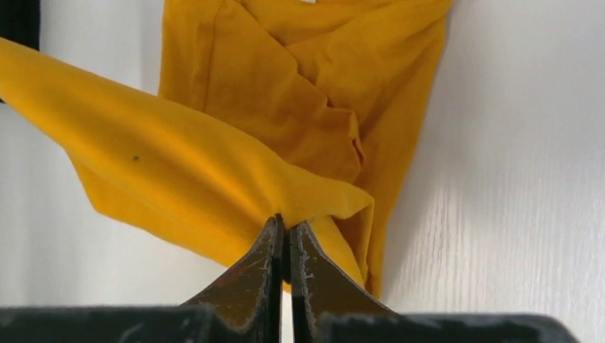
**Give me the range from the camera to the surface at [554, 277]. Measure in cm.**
23.2 cm, roughly.

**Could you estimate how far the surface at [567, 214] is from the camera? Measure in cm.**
Somewhere near 22.7 cm.

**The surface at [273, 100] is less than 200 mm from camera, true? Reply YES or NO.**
NO

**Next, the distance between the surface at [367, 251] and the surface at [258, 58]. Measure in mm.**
That's roughly 162 mm.

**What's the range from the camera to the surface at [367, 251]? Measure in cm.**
Roughly 28.0 cm from the viewpoint.

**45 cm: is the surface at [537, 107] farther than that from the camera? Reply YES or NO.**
NO

